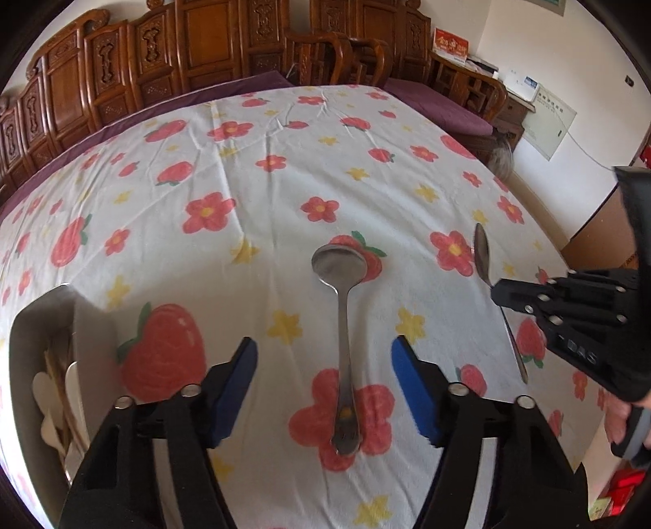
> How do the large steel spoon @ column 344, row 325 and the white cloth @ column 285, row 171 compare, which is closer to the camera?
large steel spoon
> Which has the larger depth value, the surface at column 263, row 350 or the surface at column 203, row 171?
surface at column 203, row 171
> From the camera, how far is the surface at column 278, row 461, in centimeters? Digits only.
12.3
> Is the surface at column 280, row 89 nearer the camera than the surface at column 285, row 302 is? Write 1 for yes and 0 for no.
0
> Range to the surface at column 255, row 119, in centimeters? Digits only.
33.1
